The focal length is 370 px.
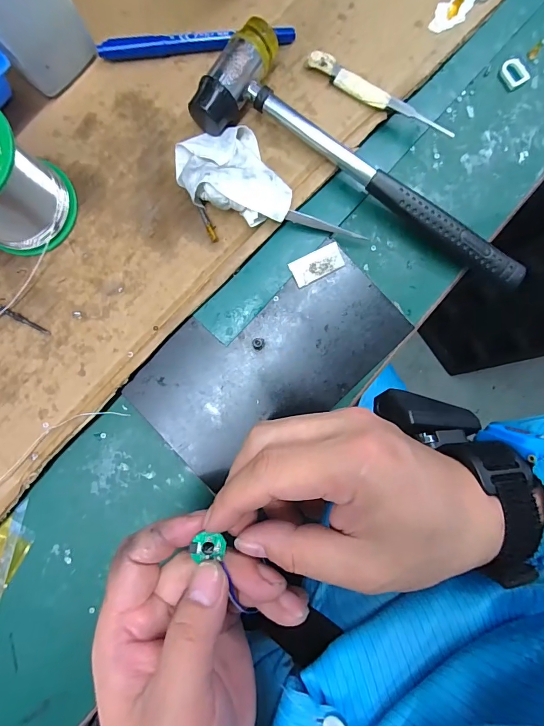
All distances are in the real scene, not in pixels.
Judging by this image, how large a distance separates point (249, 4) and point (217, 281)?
210mm

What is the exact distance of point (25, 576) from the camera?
271 mm

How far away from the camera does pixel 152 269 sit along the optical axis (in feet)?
0.875

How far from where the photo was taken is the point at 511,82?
0.288 meters

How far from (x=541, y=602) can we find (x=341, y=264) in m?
0.263

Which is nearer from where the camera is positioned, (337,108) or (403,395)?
(403,395)

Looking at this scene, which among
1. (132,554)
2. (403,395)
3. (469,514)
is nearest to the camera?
(469,514)

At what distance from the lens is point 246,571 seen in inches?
7.25

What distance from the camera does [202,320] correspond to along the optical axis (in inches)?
10.70

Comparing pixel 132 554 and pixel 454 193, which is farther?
pixel 454 193

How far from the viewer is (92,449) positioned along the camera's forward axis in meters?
0.273

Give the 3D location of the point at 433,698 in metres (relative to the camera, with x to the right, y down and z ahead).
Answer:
(0.083, 0.173, 0.193)

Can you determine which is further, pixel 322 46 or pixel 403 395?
pixel 322 46

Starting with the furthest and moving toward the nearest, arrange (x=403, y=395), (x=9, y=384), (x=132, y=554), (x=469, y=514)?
1. (x=9, y=384)
2. (x=403, y=395)
3. (x=132, y=554)
4. (x=469, y=514)

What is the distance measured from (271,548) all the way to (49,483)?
7.38 inches

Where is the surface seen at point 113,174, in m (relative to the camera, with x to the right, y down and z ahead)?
(-0.115, -0.136, 0.269)

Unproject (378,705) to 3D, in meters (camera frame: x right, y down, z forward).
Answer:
(0.060, 0.192, 0.209)

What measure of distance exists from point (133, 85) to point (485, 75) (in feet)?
0.881

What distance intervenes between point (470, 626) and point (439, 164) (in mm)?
320

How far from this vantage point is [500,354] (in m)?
0.832

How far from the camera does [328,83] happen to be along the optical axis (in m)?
0.276

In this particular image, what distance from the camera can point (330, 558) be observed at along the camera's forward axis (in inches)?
6.66

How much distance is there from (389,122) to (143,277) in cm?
21.9
